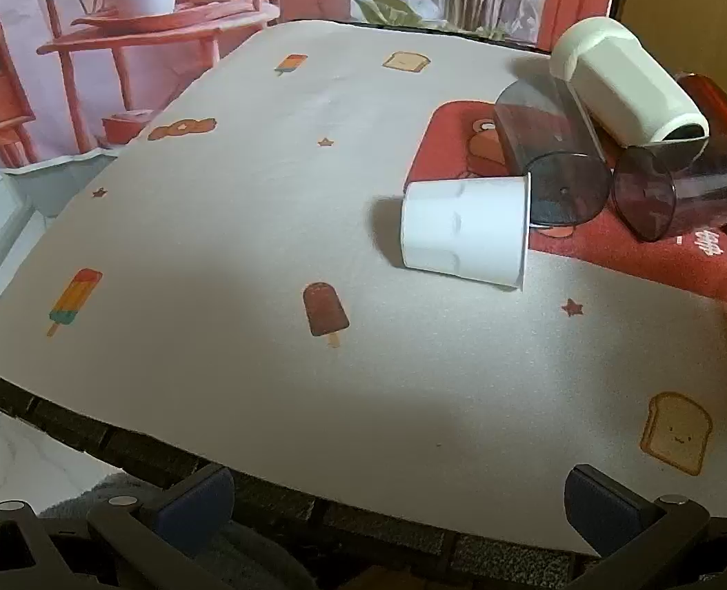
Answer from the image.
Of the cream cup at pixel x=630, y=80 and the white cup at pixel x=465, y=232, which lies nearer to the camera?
white cup
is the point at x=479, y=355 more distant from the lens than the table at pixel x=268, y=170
No
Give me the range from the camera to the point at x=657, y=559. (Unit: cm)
6.6
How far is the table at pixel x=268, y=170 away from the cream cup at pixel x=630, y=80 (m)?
0.273
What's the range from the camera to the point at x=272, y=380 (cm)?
24.3
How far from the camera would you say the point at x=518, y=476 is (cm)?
20.8
